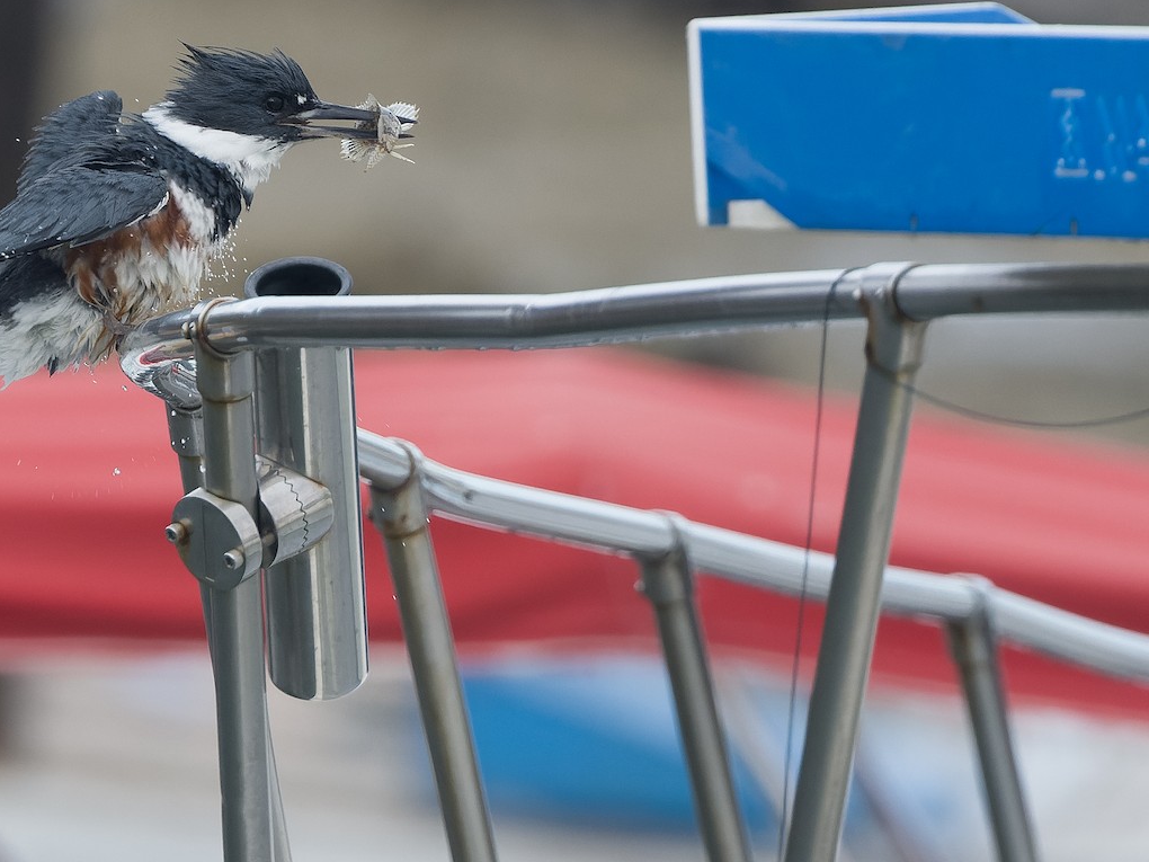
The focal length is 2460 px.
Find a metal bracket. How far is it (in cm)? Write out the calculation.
Location: (245, 534)
Edge pixels: (177, 550), (331, 498)
Span in the image = sqrt((331 - 177)^2 + (550 - 498)^2) = 163 px
Physical span: about 8.4 cm
Depth = focal length * physical span / span in the image = 2460 * 8.4 / 163 = 126.8 cm
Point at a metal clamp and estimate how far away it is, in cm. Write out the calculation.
Location: (215, 539)
Edge pixels: (181, 498), (246, 576)
Span in the image = sqrt((246 - 181)^2 + (576 - 498)^2) = 102 px
Physical span: about 5.2 cm
Depth = focal length * physical span / span in the image = 2460 * 5.2 / 102 = 125.4 cm
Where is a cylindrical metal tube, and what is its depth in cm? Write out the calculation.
Location: (330, 461)
Edge pixels: (302, 258), (326, 696)
Span in the image = sqrt((326 - 302)^2 + (696 - 258)^2) = 439 px
Physical span: about 23.6 cm
Depth = focal length * physical span / span in the image = 2460 * 23.6 / 439 = 132.2 cm
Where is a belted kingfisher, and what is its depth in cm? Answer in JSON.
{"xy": [113, 224], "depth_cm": 134.3}
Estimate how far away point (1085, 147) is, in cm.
116.1
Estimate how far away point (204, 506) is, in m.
1.270
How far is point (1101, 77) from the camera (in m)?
1.155
